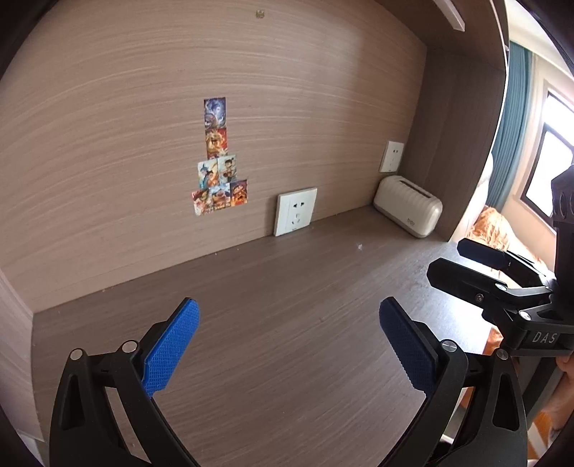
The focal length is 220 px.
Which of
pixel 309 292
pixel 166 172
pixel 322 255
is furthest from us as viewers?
pixel 322 255

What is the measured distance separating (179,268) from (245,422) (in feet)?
0.812

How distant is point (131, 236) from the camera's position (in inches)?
9.89

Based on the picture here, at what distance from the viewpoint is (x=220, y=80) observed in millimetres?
203

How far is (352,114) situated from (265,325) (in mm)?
380

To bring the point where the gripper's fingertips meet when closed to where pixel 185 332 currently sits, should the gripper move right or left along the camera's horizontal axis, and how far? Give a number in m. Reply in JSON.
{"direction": "left", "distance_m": 0.048}

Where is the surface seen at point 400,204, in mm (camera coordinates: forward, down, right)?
(484, -86, 277)

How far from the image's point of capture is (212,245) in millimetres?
351

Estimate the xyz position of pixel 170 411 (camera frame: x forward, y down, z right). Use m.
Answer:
(0.159, 0.184, -0.126)

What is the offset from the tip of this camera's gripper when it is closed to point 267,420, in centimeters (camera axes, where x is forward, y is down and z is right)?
(4.4, 15.3, -2.1)

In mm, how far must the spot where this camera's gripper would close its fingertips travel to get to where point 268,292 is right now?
189

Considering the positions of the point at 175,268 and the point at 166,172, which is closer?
the point at 166,172

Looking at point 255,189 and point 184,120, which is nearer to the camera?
point 184,120

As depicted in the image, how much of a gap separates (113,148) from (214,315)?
0.245m

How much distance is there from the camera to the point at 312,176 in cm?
38.9

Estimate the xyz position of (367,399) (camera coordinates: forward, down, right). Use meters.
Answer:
(0.198, 0.187, 0.094)

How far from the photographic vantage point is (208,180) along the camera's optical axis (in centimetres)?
27.9

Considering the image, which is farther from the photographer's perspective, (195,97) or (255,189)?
(255,189)

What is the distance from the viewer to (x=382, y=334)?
0.895ft

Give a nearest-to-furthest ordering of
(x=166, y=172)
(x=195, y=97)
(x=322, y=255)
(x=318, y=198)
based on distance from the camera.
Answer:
(x=195, y=97), (x=166, y=172), (x=322, y=255), (x=318, y=198)

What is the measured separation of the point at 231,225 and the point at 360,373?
0.946ft

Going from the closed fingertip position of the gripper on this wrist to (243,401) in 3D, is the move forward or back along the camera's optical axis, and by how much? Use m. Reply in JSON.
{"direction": "forward", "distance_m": 0.057}

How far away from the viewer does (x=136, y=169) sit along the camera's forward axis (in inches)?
8.23

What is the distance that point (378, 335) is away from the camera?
27.1 centimetres

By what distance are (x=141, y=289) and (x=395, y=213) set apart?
1.838ft

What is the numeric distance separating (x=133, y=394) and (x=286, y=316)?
0.254 m

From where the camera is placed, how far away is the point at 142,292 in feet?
0.895
